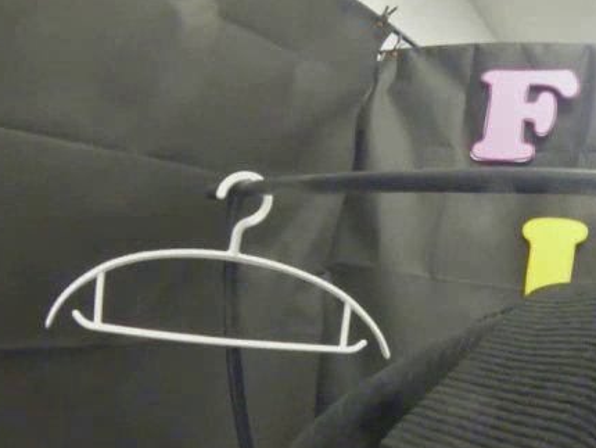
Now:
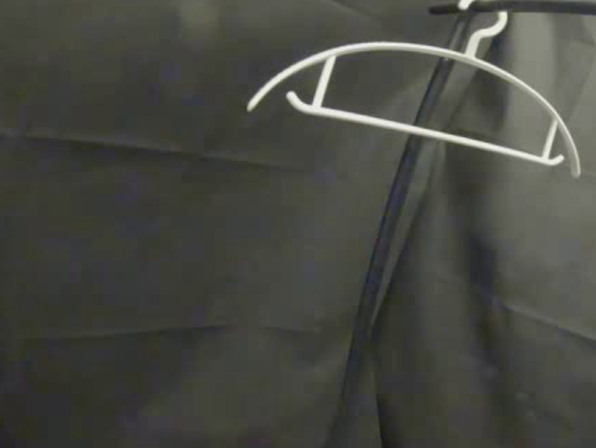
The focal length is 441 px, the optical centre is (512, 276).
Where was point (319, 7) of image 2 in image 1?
[171, 174]
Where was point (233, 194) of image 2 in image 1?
[145, 375]
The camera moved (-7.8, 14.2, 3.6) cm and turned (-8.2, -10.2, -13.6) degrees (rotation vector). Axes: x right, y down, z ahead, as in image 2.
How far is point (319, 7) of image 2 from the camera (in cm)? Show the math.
Same point in image 1: (171, 174)
Lens distortion: too large to triangulate
Estimated depth ≈ 69.2 cm
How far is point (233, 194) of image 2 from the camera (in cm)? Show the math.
Same point in image 1: (145, 375)
Lens distortion: too large to triangulate
Estimated depth ≈ 73.0 cm
